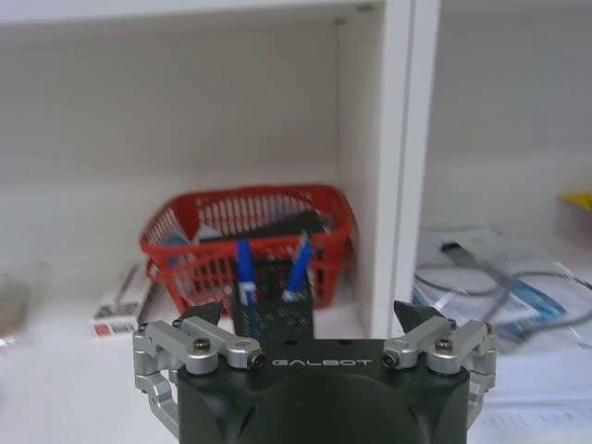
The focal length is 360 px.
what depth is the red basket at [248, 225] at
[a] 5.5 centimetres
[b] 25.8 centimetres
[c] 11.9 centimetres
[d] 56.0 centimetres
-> [d]
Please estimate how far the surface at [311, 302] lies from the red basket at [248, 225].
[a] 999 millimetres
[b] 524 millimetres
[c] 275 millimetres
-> [c]
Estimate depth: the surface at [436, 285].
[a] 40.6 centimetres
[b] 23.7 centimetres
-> [a]
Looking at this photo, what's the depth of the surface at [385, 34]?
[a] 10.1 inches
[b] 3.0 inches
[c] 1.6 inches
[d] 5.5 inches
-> [a]
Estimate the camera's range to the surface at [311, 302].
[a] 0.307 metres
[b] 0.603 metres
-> [a]
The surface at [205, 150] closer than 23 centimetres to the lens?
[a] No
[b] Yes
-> [a]
